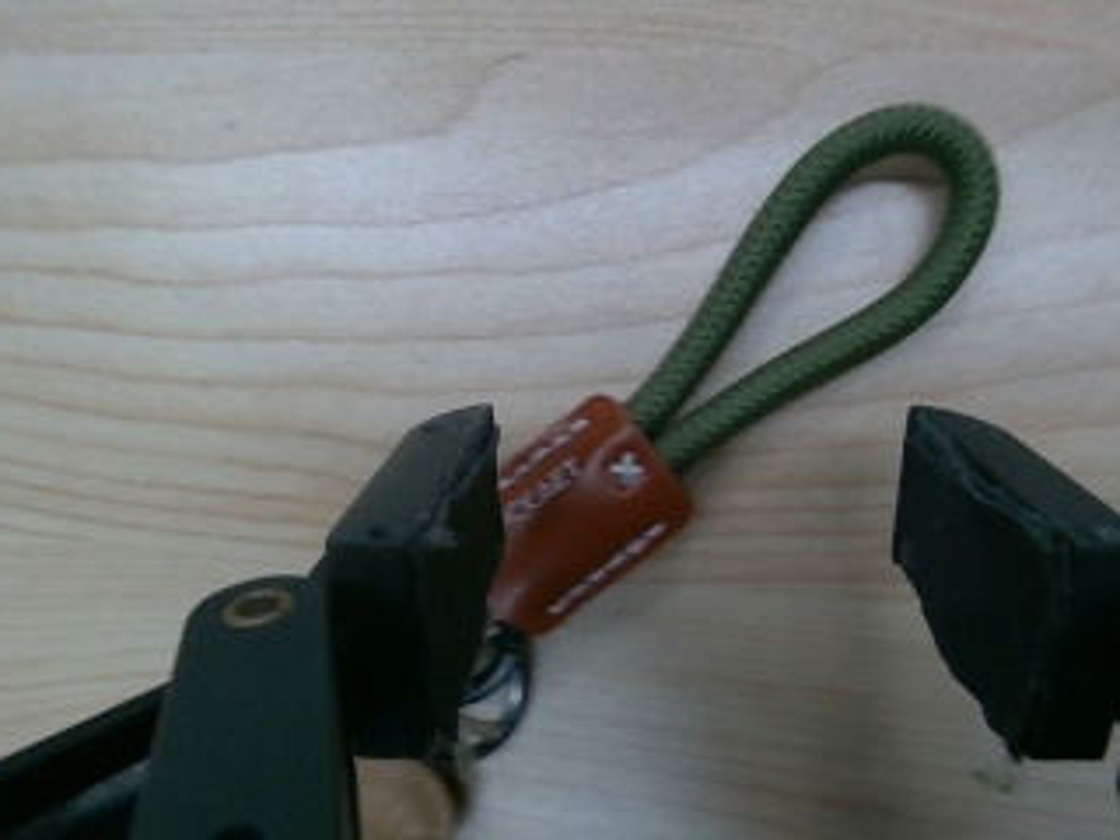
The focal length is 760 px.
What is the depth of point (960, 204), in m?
0.110
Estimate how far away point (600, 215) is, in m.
0.124
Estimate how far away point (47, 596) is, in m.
0.136
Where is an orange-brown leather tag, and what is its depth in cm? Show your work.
Location: (596, 502)
Edges: (515, 455), (611, 580)
Size in pixels = sqrt((611 - 515)**2 + (580 - 455)**2) = 158 px
Real size ~ 2.4 cm
Depth = focal length * real size / size in pixels = 760 * 2.4 / 158 = 11.5 cm
